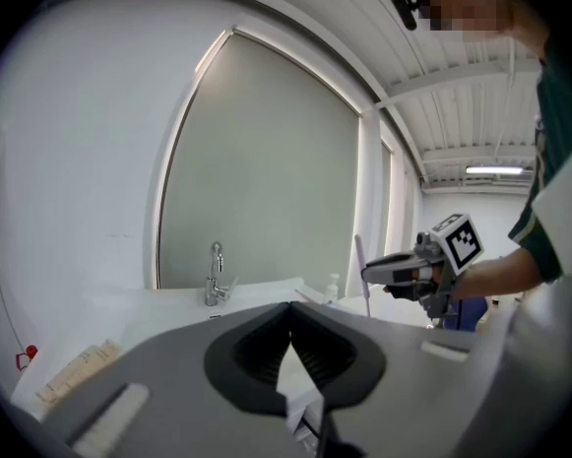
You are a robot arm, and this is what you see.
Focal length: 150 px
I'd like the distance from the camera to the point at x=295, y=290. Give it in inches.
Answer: ~30.6 in
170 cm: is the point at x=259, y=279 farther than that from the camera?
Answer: no
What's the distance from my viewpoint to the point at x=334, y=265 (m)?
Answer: ~1.275 m
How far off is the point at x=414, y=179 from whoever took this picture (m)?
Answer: ~2.477 m
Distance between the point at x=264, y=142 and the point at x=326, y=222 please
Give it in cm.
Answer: ~74.1 cm
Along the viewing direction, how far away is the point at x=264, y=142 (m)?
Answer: ~0.814 m
